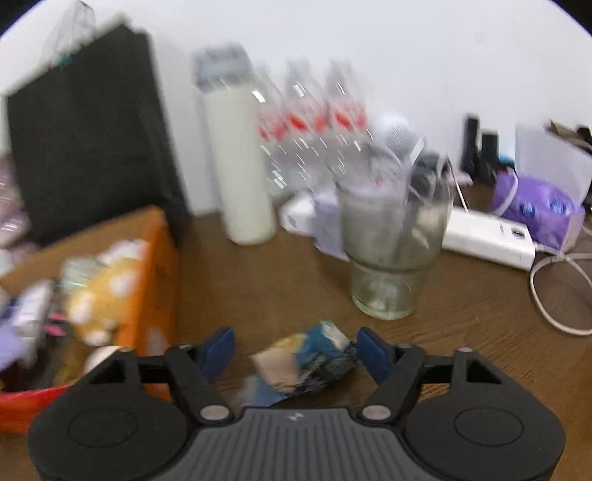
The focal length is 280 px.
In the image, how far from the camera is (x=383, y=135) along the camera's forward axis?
36.6cm

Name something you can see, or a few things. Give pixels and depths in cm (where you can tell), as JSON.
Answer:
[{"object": "clear glass tumbler", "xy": [392, 259]}, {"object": "purple tissue pack", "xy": [536, 207]}, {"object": "white power strip", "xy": [488, 240], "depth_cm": 24.3}]

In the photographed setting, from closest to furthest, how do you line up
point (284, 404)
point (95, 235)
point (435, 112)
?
point (284, 404), point (95, 235), point (435, 112)

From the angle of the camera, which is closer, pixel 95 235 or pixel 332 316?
pixel 332 316

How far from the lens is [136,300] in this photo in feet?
0.495

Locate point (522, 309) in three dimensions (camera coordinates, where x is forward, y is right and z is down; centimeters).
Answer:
(19.2, 21.2, 4.1)

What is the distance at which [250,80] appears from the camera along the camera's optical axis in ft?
0.770

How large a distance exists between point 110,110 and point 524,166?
539 millimetres

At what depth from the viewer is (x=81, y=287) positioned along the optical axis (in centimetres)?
19.9

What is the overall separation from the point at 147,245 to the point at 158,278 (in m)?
0.029

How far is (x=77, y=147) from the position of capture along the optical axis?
0.784 feet

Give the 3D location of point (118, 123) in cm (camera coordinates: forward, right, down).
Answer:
(23.7, -20.7, -16.6)

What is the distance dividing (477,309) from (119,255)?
350 millimetres

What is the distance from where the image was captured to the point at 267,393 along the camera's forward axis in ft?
0.533

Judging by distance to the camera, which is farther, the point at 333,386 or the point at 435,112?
the point at 435,112

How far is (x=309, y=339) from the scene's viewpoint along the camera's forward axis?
177 mm

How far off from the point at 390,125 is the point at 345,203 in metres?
0.271

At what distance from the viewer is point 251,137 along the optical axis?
0.264 meters
